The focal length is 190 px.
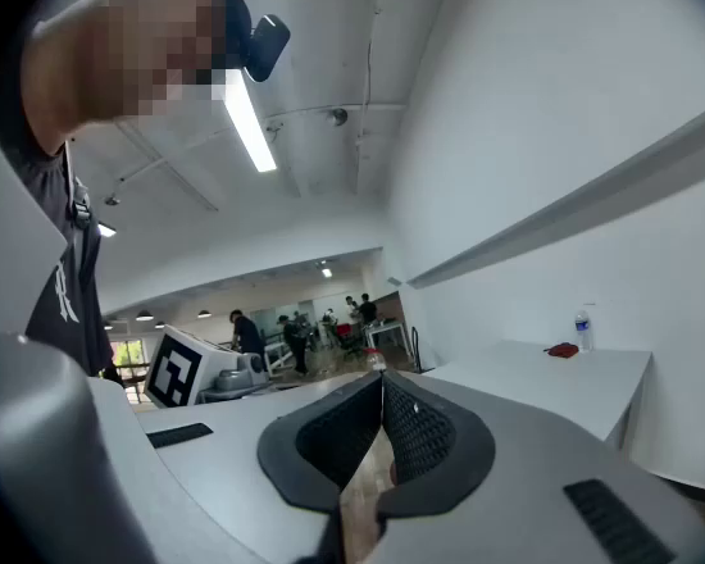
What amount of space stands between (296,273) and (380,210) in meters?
3.01

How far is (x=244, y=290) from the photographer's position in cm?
484.2

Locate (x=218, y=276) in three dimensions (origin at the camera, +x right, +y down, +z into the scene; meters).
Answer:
(-1.901, -0.073, 2.509)

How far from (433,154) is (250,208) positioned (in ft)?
8.51

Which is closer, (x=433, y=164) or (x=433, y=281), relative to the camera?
(x=433, y=164)

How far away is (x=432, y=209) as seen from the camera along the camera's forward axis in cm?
142.9

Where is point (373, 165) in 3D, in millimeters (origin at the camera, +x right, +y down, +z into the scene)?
(242, -1470, 2214)

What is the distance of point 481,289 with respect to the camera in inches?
46.82

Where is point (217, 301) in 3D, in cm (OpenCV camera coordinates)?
(-366.1, 54.2, 476.9)

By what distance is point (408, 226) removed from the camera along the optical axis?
2.01 meters

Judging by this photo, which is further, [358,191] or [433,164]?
[358,191]

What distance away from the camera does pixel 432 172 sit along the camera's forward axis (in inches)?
49.89

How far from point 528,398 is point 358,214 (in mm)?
2705

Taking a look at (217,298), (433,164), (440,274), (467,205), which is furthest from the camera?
(217,298)

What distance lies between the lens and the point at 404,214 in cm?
203.0

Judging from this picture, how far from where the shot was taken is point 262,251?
2.57 meters

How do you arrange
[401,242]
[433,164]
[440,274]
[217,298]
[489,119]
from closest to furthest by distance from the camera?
[489,119]
[433,164]
[440,274]
[401,242]
[217,298]

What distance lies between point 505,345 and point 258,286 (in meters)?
5.19

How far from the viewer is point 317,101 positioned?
1246mm

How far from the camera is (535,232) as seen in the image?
0.66m

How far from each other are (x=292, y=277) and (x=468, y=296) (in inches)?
171.02

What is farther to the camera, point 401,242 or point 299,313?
point 299,313

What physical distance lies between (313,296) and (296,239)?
252.5cm
